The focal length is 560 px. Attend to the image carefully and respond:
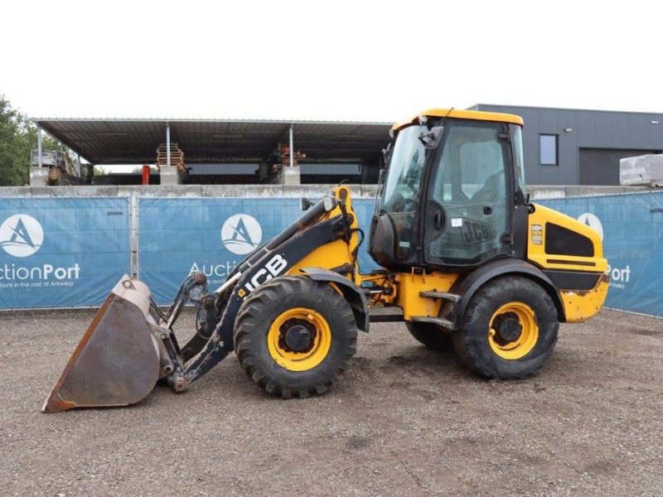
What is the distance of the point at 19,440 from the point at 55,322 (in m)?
5.45

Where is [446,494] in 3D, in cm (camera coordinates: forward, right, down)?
(327, 67, 144)

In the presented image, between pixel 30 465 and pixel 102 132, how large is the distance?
21.2 m

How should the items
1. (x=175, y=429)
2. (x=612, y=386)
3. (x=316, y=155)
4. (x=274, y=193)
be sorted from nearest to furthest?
(x=175, y=429), (x=612, y=386), (x=274, y=193), (x=316, y=155)

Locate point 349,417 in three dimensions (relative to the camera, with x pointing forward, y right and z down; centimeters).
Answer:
(450, 14, 136)

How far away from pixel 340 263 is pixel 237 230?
5.05m

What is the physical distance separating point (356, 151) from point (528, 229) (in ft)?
75.4

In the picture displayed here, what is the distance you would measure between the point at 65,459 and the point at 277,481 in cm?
148

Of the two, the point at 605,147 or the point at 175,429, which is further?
the point at 605,147

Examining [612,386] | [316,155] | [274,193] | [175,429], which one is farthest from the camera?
[316,155]

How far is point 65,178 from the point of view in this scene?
922 inches

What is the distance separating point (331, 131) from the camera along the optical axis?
920 inches

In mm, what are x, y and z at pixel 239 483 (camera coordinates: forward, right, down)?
(3396, -560, 1436)

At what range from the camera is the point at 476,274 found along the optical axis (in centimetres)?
543

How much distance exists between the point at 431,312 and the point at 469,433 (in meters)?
1.68

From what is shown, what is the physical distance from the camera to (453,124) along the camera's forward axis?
5438 mm

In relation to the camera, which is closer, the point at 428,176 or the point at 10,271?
the point at 428,176

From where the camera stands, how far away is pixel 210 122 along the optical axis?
2091 cm

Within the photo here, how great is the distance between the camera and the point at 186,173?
26.4 metres

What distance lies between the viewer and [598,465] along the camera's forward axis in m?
3.60

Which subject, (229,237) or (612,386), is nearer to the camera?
(612,386)

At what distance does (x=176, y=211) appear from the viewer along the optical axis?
10078mm

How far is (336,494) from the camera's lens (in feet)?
10.7
